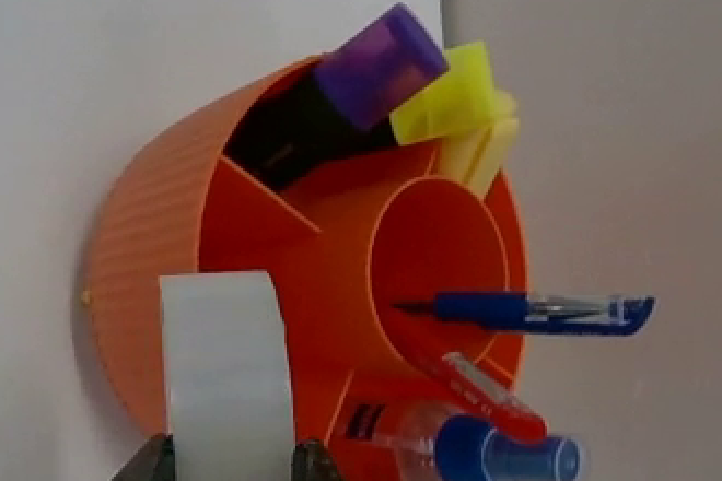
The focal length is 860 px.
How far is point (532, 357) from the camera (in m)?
0.417
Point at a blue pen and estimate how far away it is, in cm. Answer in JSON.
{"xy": [534, 311], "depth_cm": 26.2}
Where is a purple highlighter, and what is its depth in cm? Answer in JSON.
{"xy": [379, 57], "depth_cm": 25.1}
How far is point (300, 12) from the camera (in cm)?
38.1
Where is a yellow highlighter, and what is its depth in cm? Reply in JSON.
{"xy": [451, 95], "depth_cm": 27.0}
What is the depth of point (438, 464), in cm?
25.9
